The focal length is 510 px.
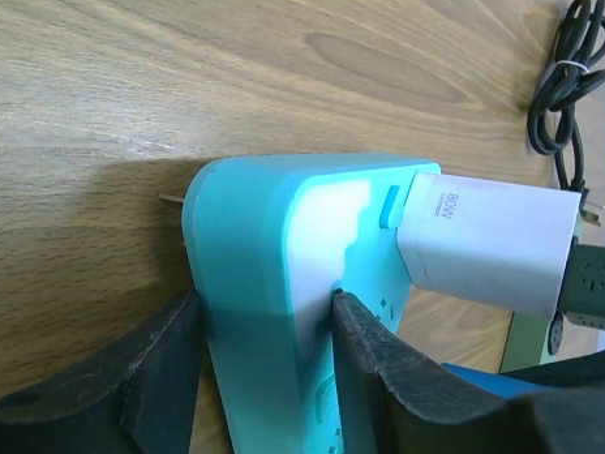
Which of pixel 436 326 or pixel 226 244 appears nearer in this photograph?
pixel 226 244

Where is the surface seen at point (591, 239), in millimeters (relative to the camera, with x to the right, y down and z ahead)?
(361, 16, 643)

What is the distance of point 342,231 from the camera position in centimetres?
14.1

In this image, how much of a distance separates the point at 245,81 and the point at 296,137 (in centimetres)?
3.2

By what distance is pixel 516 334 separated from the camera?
0.41m

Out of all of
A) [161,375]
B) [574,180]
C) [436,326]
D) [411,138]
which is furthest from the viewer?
[574,180]

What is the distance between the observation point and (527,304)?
0.561 ft

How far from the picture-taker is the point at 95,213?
13.6cm

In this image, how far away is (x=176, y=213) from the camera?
156mm

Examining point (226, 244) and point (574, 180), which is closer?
point (226, 244)

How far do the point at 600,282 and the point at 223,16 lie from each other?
35.9cm

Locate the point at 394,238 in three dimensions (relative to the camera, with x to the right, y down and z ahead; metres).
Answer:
(0.032, 0.004, 0.182)

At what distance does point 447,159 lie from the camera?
302mm

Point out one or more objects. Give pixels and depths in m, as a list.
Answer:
- teal power strip [258,316]: 0.130 m

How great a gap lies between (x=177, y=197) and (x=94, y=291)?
0.123 ft

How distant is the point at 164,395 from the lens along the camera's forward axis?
100mm

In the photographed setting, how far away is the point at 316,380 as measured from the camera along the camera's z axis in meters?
0.14

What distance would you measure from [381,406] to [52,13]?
118 mm
